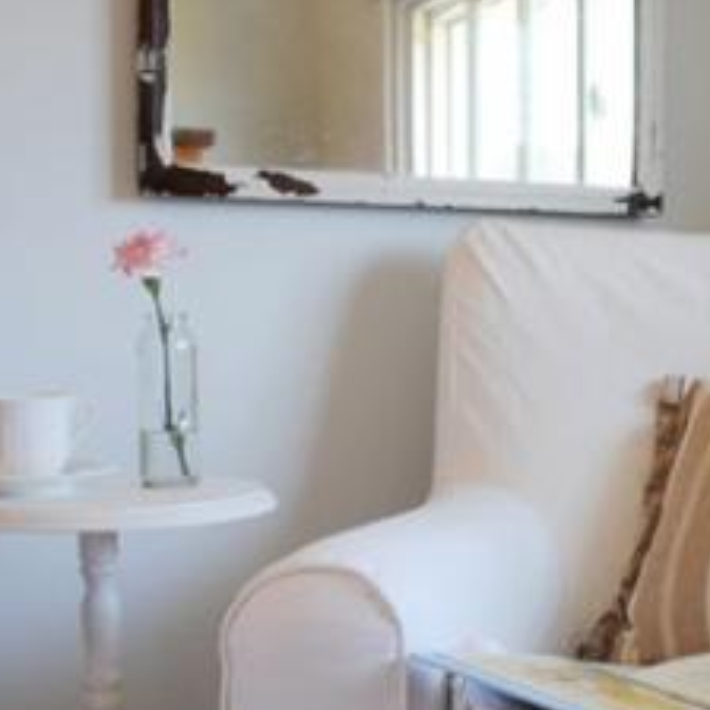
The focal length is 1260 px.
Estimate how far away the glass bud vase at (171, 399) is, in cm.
137.8
